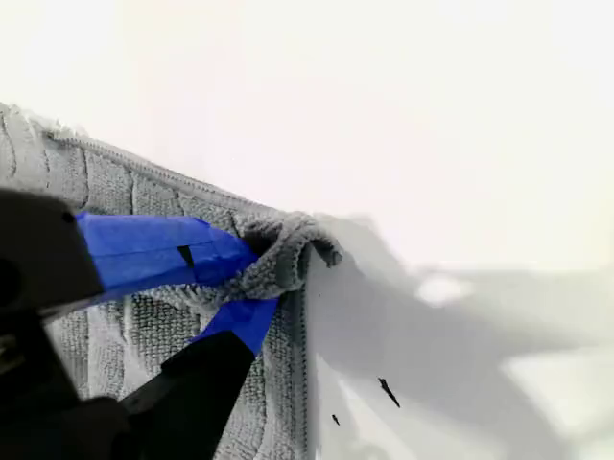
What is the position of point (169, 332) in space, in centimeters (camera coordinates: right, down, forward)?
(-4.8, 3.5, 14.8)

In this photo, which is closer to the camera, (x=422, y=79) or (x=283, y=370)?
(x=422, y=79)

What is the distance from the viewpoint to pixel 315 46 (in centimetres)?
9.7

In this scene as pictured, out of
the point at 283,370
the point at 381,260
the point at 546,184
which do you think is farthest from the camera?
the point at 283,370

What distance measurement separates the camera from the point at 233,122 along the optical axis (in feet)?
0.370

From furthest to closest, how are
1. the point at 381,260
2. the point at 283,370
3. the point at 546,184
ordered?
1. the point at 283,370
2. the point at 381,260
3. the point at 546,184

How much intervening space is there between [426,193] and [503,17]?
0.120ft

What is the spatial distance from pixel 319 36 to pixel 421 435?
0.106m

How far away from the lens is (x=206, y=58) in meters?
0.112

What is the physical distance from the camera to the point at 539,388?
0.332 feet

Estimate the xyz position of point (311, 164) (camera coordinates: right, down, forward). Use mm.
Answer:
(0, -16, 107)

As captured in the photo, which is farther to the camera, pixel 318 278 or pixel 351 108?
pixel 318 278

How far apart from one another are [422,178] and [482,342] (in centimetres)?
4.2

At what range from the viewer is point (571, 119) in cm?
8.2

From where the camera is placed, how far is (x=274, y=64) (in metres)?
0.103

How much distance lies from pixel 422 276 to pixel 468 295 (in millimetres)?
11

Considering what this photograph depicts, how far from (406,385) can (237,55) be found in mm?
96

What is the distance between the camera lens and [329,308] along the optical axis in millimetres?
120

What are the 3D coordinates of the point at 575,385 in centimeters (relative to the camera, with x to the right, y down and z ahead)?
(6.0, 3.5, 9.8)

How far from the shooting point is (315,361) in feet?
0.418

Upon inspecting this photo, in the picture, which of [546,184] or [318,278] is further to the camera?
[318,278]

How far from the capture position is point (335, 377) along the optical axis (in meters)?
0.126
